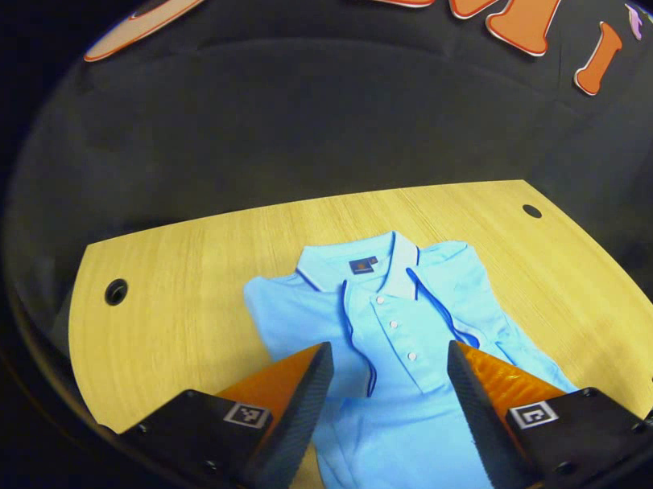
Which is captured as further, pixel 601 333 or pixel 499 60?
pixel 499 60

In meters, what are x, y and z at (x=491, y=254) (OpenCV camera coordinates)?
(0.257, 0.019, 0.344)

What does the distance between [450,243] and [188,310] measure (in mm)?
386

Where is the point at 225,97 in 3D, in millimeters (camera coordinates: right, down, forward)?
(-148, -211, 270)

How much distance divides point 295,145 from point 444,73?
0.26 m

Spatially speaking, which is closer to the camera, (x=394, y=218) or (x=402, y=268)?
(x=402, y=268)

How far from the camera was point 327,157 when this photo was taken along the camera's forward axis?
0.40 metres

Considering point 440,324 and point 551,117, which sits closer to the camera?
point 440,324

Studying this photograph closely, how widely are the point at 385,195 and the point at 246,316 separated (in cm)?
34.1

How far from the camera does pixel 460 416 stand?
0.17m

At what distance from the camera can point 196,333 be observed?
0.27 meters

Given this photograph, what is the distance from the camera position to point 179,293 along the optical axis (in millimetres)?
316

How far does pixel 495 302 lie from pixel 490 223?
0.664ft

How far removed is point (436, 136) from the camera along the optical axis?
386 mm

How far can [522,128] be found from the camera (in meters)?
0.37

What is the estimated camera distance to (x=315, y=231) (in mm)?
404

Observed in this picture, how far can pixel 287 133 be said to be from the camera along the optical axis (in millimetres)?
343

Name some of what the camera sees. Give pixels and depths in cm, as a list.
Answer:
- button placket (394, 329): 26.5 cm
